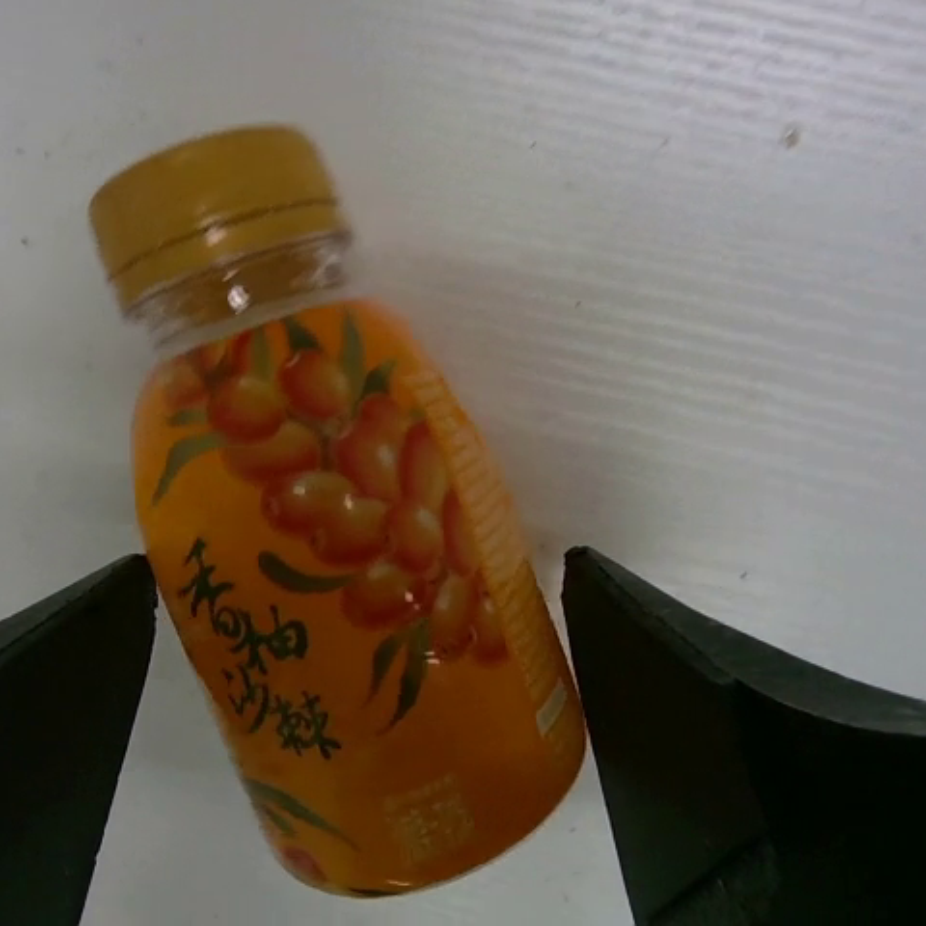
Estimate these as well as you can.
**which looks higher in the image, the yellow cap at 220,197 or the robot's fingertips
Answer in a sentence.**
The yellow cap at 220,197 is higher in the image.

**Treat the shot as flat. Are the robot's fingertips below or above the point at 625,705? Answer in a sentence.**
The robot's fingertips appear above the point at 625,705 in the shot.

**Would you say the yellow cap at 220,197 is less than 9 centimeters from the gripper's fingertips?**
Yes.

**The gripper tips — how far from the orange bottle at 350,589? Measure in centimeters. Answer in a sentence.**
The orange bottle at 350,589 lies roughly 4.8 centimeters from the fingertips.

